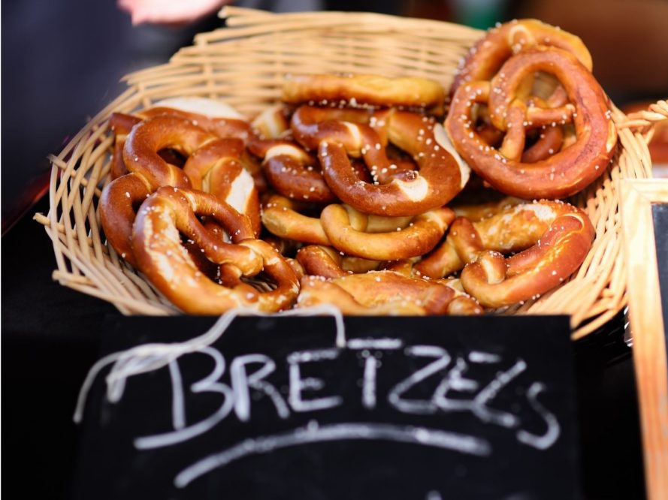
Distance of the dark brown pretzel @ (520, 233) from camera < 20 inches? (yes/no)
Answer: no
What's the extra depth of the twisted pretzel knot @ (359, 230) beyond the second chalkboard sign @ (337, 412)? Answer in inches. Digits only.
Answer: 6.5
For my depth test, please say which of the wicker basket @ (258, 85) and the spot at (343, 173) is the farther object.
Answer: wicker basket @ (258, 85)
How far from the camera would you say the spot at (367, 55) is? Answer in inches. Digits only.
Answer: 32.8
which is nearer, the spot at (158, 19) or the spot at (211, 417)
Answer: spot at (211, 417)
